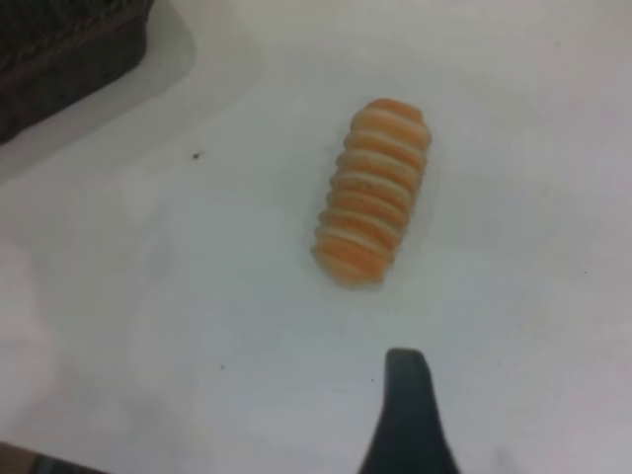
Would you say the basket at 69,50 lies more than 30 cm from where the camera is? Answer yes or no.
Yes

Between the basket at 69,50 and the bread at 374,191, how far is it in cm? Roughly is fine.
25

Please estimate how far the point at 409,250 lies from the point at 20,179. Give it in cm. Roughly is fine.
32

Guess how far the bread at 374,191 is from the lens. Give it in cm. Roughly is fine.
42

